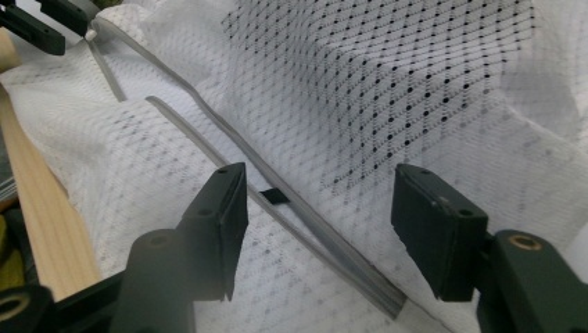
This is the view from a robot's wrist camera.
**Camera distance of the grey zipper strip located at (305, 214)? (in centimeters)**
16 cm

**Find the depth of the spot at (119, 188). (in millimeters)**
169 mm

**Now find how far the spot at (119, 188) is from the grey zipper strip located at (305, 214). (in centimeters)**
11 cm

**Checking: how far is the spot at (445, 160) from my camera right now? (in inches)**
5 in

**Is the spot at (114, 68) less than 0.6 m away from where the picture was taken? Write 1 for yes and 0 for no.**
1

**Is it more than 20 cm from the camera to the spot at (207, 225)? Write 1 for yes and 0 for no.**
0

